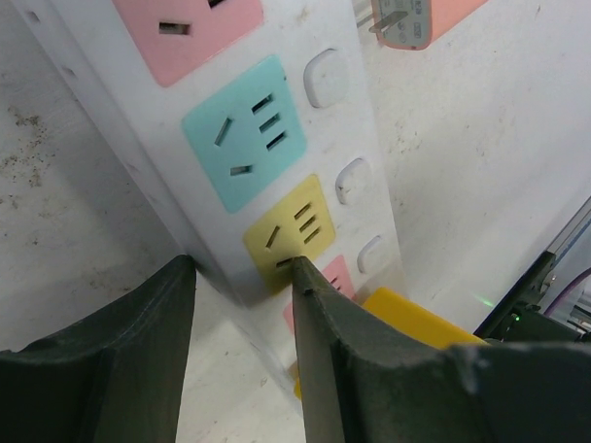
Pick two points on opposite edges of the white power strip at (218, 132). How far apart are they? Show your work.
True size ≈ 7.8 cm
Opposite edges: (140, 186), (357, 38)
Apparent size = √((357 - 140)² + (186 - 38)²) = 263 px
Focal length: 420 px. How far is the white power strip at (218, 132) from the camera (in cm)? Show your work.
Depth = focal length × true size / apparent size = 420 × 7.8 / 263 = 12.5 cm
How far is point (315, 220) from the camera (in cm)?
14.5
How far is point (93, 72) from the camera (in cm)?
8.9
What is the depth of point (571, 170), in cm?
41.2
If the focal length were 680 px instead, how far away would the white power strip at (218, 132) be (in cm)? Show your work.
Depth = focal length × true size / apparent size = 680 × 7.8 / 263 = 20.2 cm
